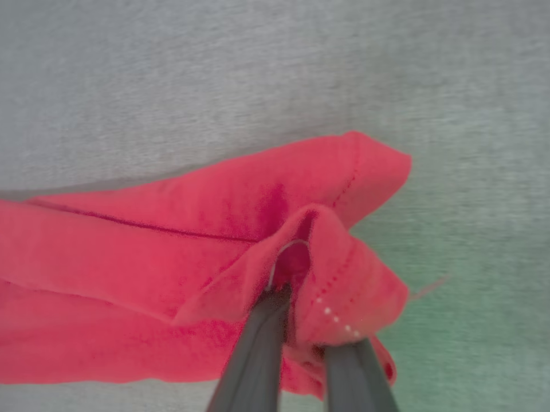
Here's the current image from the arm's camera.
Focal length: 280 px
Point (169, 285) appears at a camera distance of 0.14 meters.
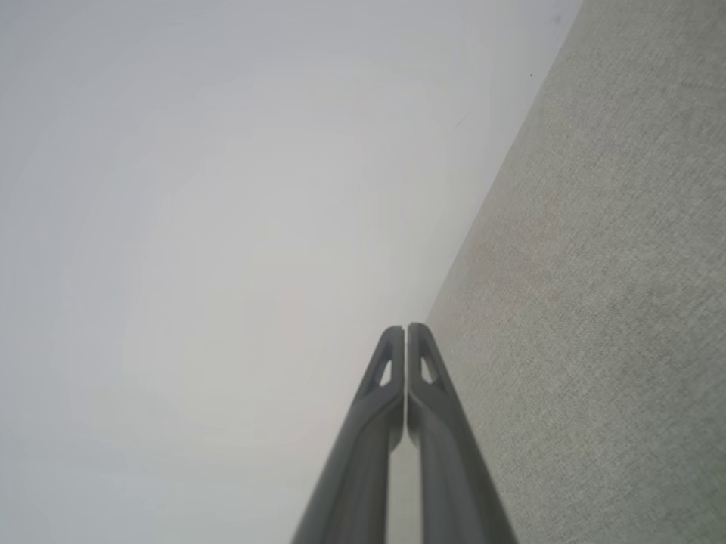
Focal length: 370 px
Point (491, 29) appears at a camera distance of 0.45 meters.
